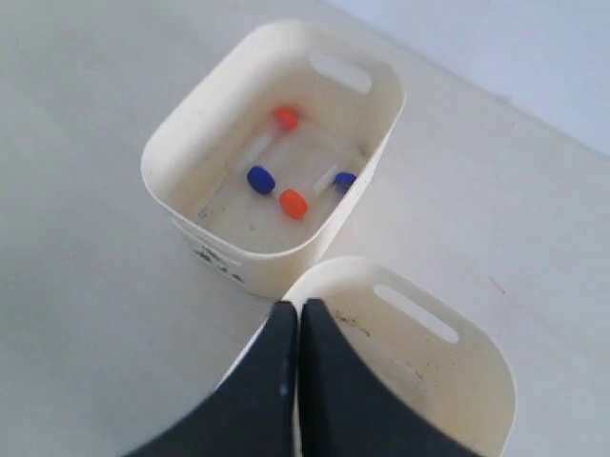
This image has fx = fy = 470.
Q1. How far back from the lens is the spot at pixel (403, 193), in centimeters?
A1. 57.4

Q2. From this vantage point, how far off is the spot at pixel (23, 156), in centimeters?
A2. 58.9

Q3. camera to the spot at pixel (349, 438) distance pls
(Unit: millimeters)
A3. 63

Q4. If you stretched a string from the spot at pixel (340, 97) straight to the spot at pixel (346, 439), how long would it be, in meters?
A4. 0.495

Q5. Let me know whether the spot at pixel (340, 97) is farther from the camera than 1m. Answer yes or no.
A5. No

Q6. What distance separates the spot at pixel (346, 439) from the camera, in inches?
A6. 2.5

